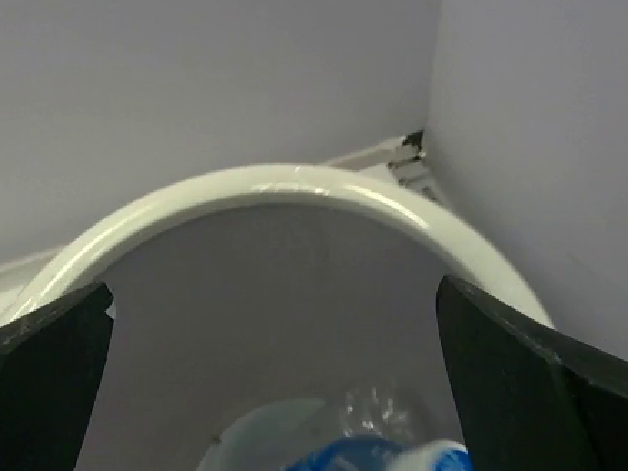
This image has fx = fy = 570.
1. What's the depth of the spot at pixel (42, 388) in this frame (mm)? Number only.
108
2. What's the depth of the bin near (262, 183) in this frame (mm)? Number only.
296
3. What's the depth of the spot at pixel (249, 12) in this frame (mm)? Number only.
480
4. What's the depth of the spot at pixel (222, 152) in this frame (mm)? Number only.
590
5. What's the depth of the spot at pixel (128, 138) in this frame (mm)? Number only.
531
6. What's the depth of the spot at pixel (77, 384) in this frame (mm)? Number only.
125
